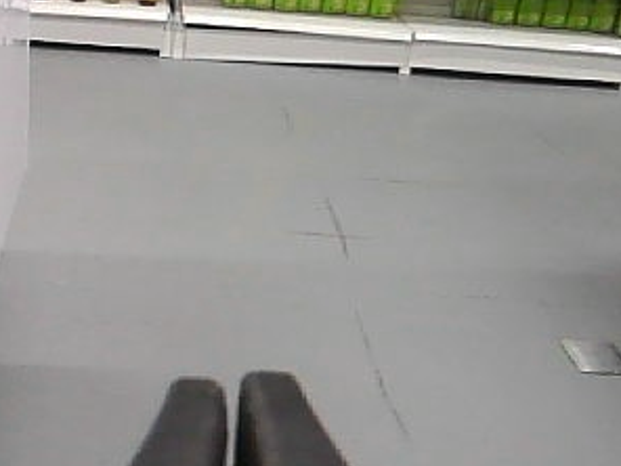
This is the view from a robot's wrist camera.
The grey floor at (431,336) — depth?
Answer:
From the viewpoint of this photo, the grey floor at (431,336) is 6.9 ft away.
how far away is the surface at (177,168) from the camera in this shot
Answer:
From the viewpoint of this photo, the surface at (177,168) is 9.2 ft away.
camera to the surface at (196,231) distance pls
Answer:
The surface at (196,231) lies at roughly 8.0 ft from the camera.
